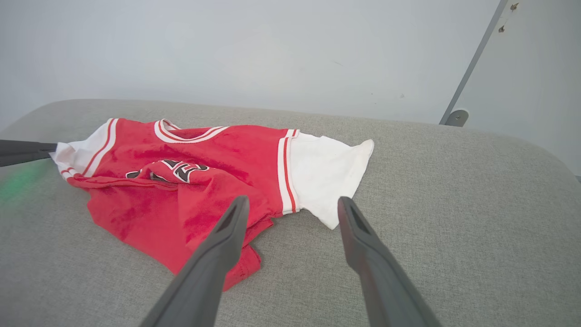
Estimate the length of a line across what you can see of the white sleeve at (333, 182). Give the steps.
Real size: about 7.9 cm
Endpoints: (292, 178), (358, 185)
Apparent size = sqrt((358 - 292)^2 + (185 - 178)^2) = 66 px
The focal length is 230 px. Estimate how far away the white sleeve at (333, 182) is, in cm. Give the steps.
Distance from the camera = focal length * real size / apparent size = 230 * 7.9 / 66 = 27.5 cm
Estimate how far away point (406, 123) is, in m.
0.363
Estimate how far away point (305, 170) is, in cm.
28.5
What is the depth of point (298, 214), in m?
0.252
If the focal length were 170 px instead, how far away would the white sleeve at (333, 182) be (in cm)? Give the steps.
Distance from the camera = focal length * real size / apparent size = 170 * 7.9 / 66 = 20.3 cm
